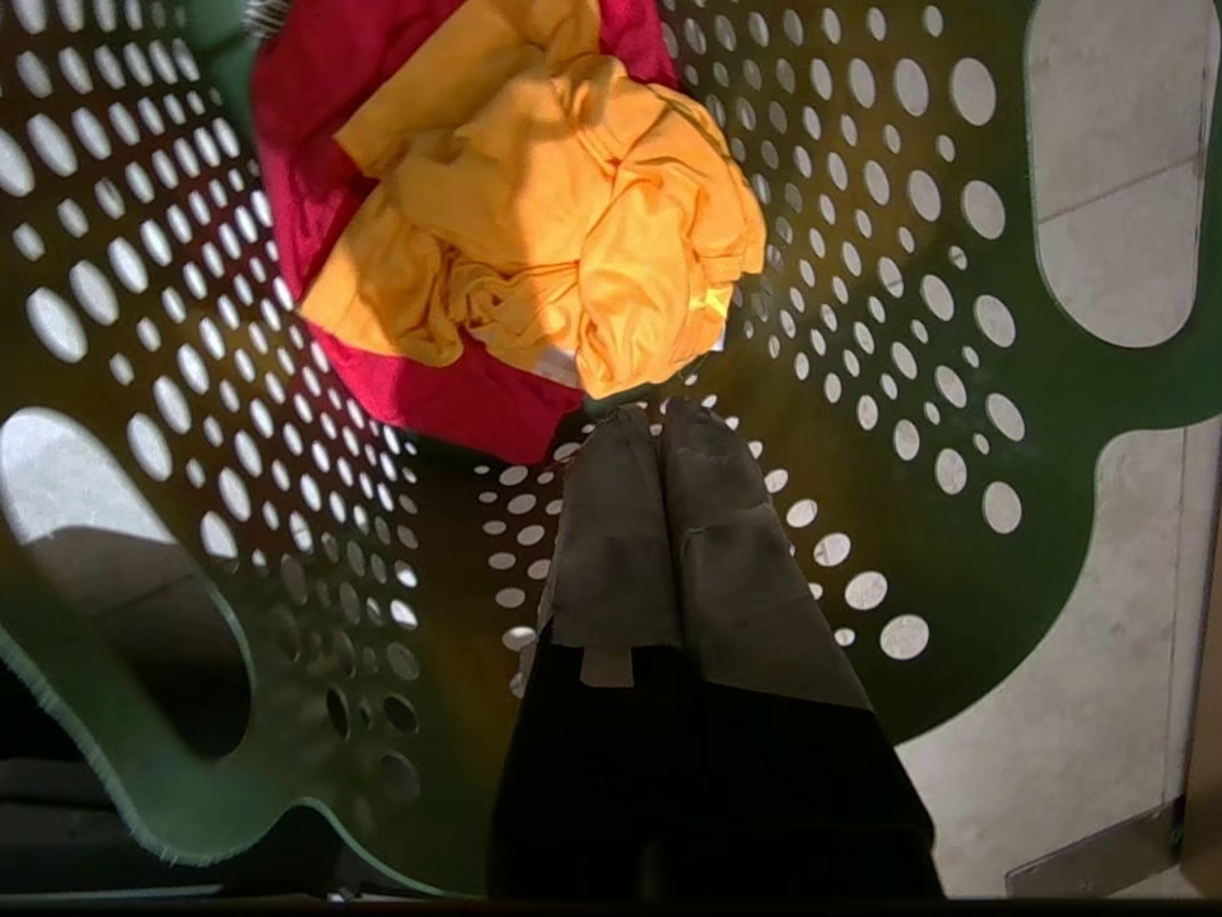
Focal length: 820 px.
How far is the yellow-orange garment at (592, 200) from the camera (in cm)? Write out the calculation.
Physical span ≈ 23.2 cm
Edge pixels: (345, 148), (762, 236)
Span in pixels = sqrt((762 - 345)^2 + (236 - 148)^2) = 426 px
Distance = focal length * physical span / span in pixels = 820 * 23.2 / 426 = 44.7 cm
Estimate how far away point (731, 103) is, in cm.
45.8
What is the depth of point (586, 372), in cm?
46.8
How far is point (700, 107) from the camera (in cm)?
44.8
